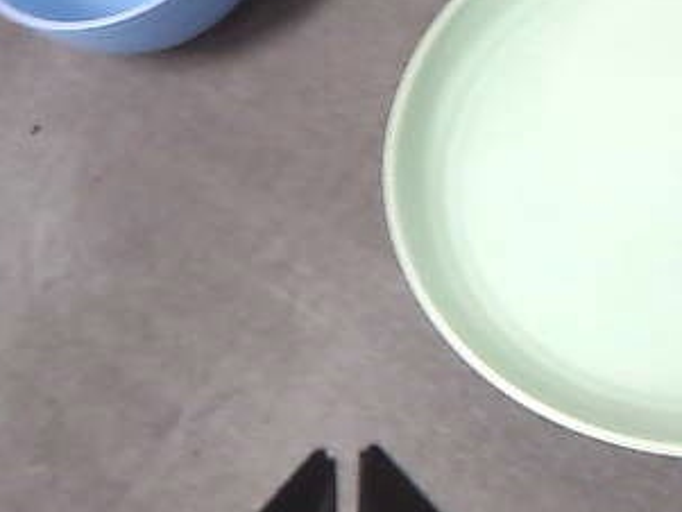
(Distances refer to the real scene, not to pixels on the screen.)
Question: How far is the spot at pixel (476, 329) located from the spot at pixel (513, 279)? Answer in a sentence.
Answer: My estimate is 0.9 inches.

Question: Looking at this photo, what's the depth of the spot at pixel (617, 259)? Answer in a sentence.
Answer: That's 13.4 inches.

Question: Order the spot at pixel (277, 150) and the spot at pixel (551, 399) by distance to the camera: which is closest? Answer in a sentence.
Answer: The nearer one is the spot at pixel (551, 399).

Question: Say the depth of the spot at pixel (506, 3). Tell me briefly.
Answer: Approximately 14.8 inches.

